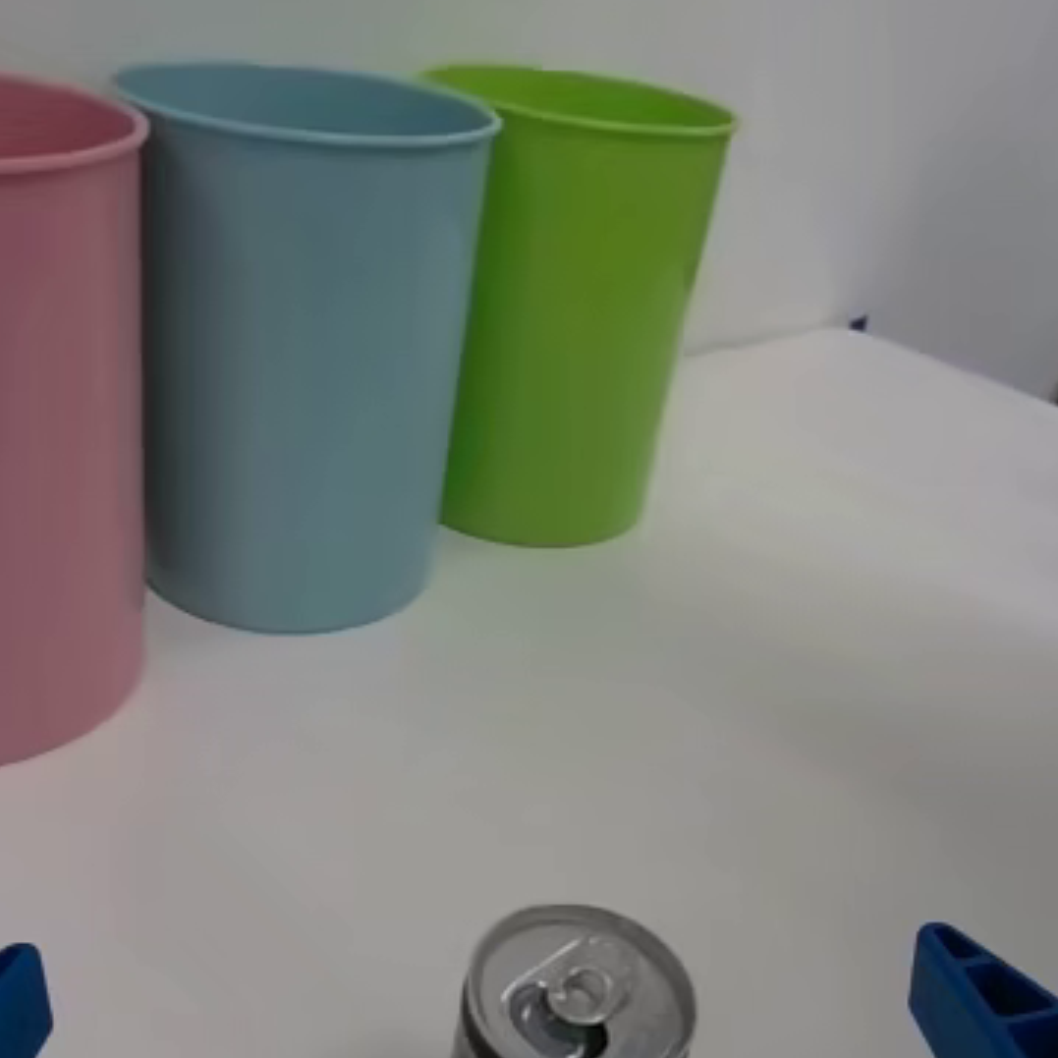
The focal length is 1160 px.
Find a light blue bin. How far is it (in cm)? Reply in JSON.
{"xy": [305, 278], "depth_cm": 44.8}
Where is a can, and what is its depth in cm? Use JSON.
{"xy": [567, 1053], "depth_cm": 25.0}
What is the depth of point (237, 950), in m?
0.386
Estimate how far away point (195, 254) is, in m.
0.446
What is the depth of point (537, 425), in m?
0.598
